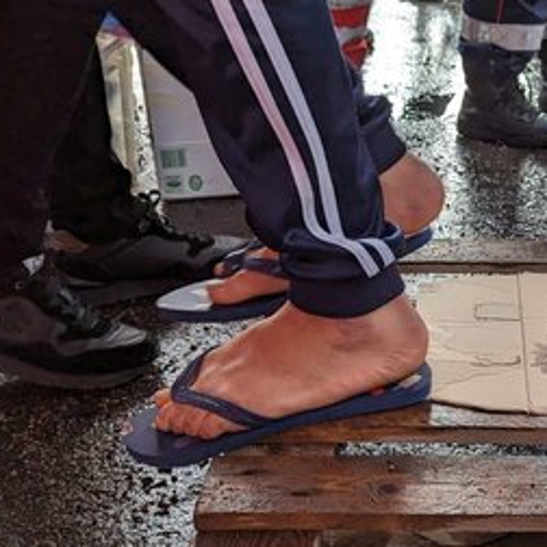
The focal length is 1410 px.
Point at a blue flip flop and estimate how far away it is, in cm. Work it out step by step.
Pixel: (252, 422)
Opposite edges: (124, 441), (430, 389)
Size in the image = √((430 - 124)² + (441 - 389)²) = 310 px
Real size ≈ 28.0 cm
Depth = focal length · real size / size in the image = 1410 · 28.0 / 310 = 127.4 cm
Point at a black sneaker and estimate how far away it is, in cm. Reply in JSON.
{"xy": [22, 331], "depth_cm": 154.8}
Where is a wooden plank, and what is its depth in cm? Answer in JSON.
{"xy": [522, 491], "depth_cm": 119.4}
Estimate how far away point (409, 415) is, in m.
1.31
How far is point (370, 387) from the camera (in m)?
1.29
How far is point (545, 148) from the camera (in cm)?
240.6
